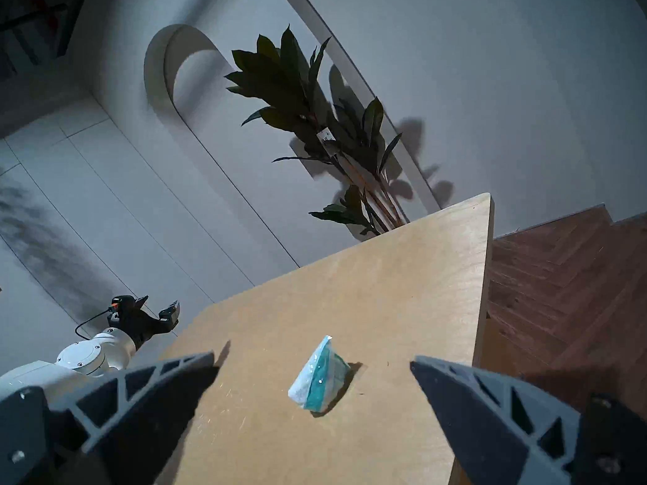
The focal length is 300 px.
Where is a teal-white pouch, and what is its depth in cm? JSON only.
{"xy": [318, 383], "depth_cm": 33.7}
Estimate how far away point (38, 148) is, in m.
1.756
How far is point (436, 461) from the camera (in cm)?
21.7
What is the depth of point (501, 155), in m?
1.398
